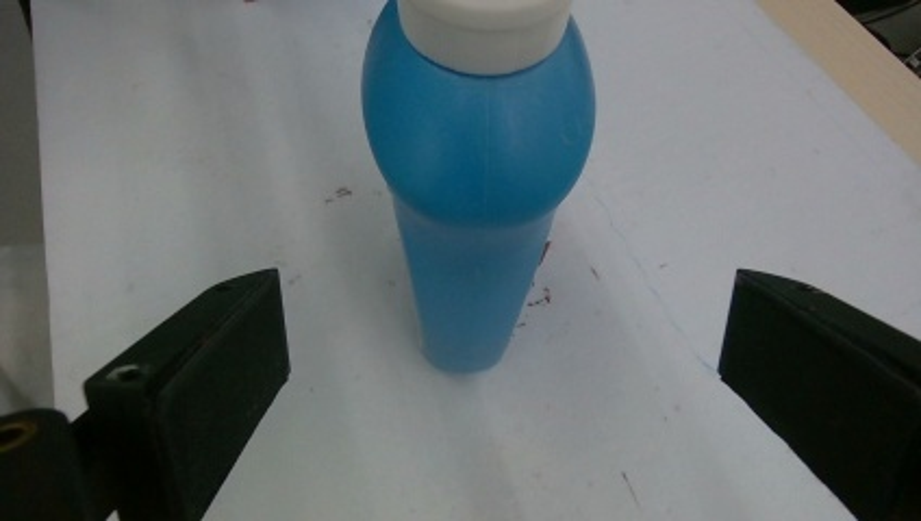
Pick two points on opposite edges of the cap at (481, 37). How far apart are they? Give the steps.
Actual span ≈ 2.7 cm
Edges: (409, 37), (561, 37)
Span in the image = 561 - 409 = 152 px
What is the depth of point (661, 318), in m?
0.25
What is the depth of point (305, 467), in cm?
21.4
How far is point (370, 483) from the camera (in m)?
0.21
